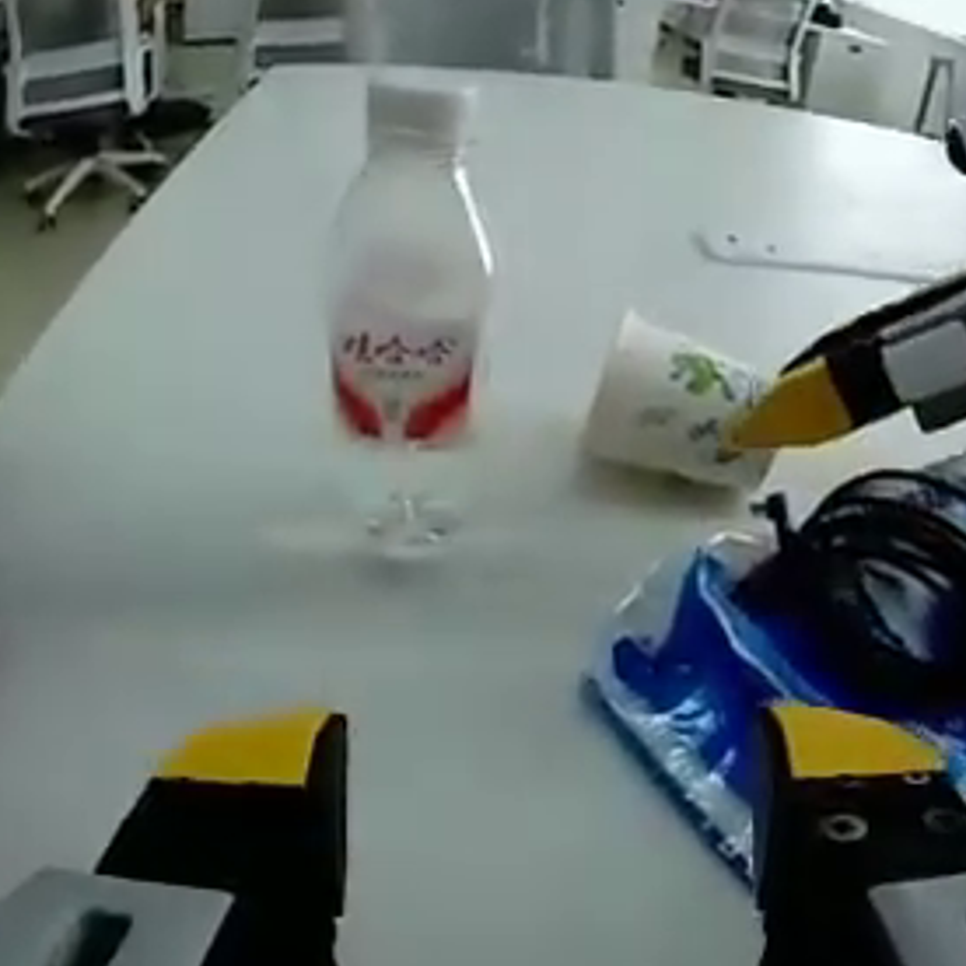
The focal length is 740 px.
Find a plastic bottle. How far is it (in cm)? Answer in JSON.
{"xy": [407, 302], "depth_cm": 21.1}
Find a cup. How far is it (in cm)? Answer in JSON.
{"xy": [663, 407], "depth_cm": 30.2}
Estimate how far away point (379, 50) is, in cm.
100.0
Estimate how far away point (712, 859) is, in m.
0.19
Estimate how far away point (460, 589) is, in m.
0.27
